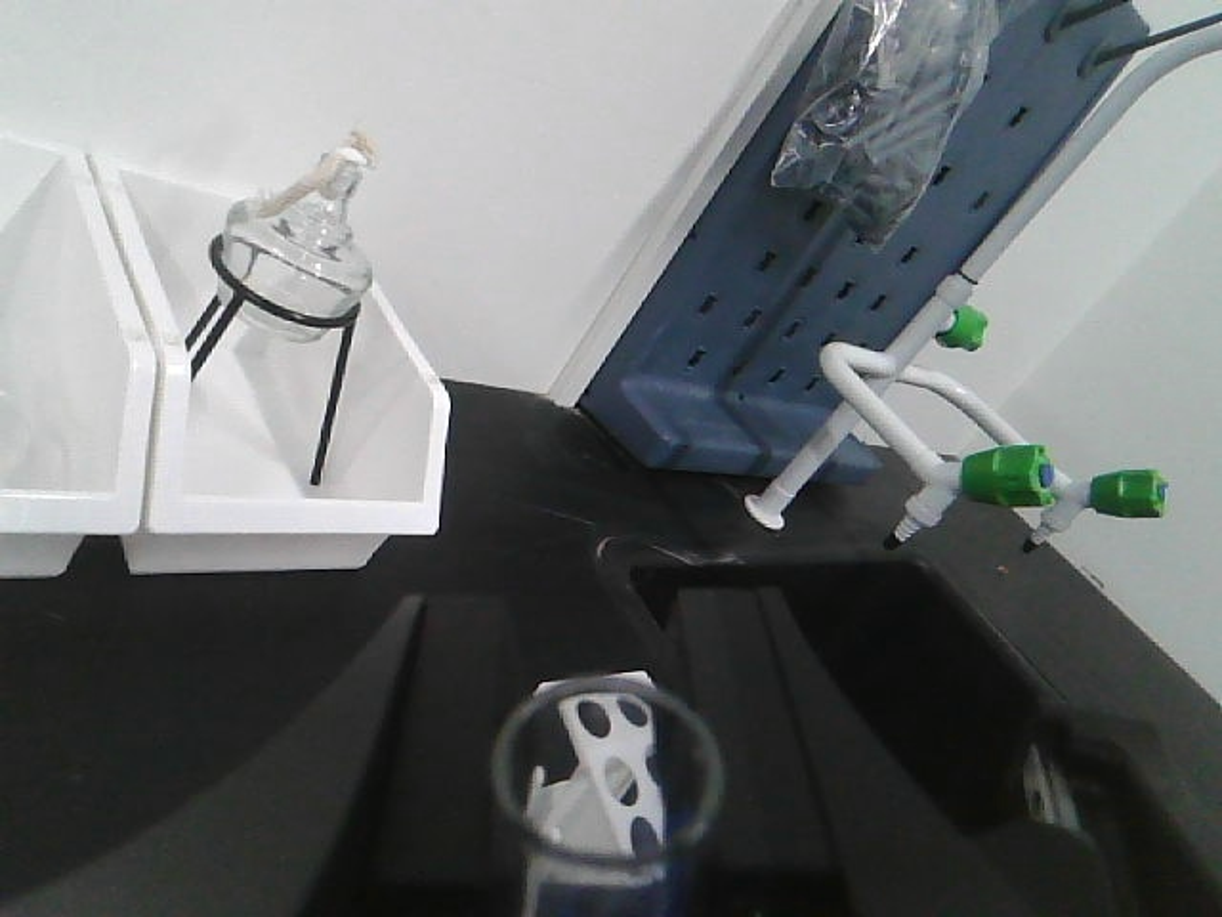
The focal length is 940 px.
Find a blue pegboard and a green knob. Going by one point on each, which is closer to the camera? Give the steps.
Blue pegboard: at (711, 383), depth ≈ 94.6 cm
Green knob: at (1007, 476), depth ≈ 63.1 cm
Compare the depths: 63.1 < 94.6
Closer to the camera: green knob
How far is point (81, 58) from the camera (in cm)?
49.3
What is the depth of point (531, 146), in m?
0.68
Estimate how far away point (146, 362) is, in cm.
41.1
